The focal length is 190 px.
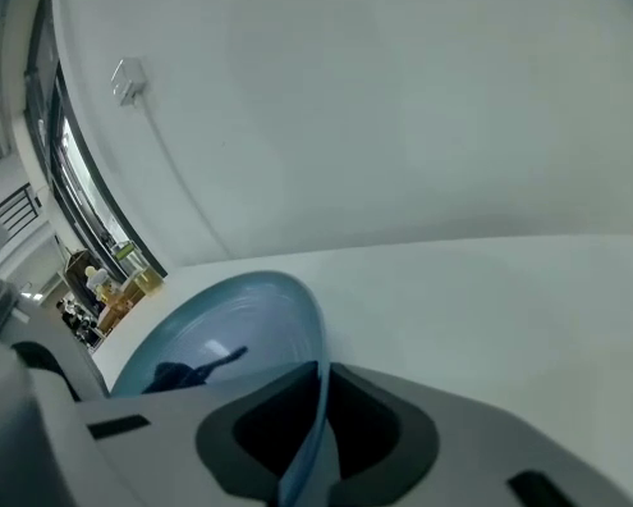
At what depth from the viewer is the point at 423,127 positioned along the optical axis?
21.2cm

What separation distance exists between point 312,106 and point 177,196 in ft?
1.279

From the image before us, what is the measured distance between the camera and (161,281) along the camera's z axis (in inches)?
19.65

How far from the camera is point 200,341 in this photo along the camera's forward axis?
0.580 feet

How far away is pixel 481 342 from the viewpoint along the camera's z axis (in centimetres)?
9.8

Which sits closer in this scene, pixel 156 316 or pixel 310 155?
pixel 310 155

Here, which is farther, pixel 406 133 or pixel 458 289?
pixel 406 133

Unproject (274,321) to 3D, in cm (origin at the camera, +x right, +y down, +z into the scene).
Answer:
(-3.7, 5.8, 15.9)

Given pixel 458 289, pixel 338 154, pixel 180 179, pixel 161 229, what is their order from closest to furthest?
1. pixel 458 289
2. pixel 338 154
3. pixel 180 179
4. pixel 161 229

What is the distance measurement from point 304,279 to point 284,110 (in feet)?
0.815

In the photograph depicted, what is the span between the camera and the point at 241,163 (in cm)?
32.8

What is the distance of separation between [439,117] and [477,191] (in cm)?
12.0

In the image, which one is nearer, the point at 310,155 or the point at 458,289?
the point at 458,289

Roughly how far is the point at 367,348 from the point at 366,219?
0.745 feet

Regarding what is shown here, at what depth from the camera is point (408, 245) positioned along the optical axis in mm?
202

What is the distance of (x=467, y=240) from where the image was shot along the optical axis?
0.168 m

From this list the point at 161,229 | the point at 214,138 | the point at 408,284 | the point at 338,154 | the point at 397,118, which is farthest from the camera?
the point at 161,229

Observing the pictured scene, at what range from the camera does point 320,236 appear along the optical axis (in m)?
0.364

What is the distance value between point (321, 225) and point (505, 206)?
0.311 meters

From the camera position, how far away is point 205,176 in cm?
36.7

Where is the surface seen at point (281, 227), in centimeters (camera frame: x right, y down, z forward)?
(-6.8, -5.2, 38.1)

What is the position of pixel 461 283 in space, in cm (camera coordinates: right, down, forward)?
(12.3, 2.4, 13.9)

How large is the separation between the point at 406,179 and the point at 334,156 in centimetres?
11.1
